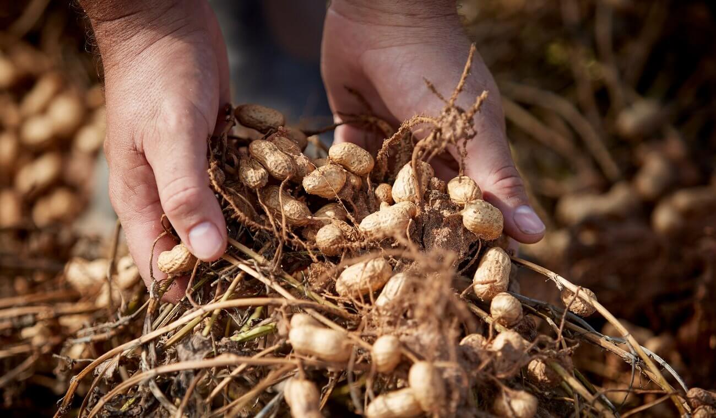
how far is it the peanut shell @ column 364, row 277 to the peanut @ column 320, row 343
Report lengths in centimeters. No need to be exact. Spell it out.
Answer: Four centimetres.
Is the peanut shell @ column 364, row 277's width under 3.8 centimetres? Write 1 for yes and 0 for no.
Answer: 1
